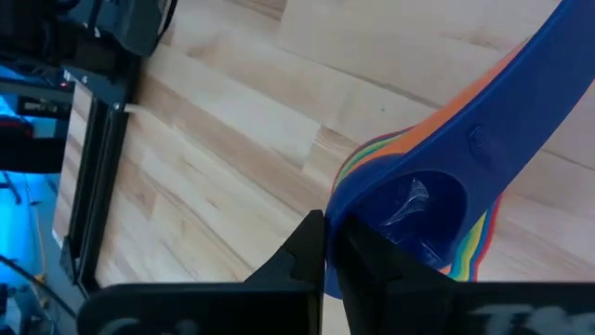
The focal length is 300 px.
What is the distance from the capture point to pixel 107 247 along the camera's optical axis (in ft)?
1.556

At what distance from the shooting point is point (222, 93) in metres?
0.315

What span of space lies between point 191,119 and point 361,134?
8.29 inches

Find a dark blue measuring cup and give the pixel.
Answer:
[419,205]

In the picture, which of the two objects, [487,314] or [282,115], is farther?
[282,115]

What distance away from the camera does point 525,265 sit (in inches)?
6.83

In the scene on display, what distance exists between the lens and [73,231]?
0.505 m

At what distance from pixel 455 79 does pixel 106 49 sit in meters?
0.402

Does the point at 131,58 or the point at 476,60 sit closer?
the point at 476,60

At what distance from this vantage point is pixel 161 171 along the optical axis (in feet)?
1.258

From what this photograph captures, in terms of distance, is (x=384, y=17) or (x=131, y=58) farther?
(x=131, y=58)

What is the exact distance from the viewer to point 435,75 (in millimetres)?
199

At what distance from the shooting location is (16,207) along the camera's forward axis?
135.21 inches

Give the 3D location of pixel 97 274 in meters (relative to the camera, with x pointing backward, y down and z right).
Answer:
(-0.497, 0.172, -0.338)

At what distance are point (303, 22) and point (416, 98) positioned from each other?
120 mm

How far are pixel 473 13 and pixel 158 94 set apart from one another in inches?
13.73

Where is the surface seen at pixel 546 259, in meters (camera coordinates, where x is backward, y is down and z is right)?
(-0.168, 0.050, 0.139)

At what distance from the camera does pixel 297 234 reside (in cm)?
8.4
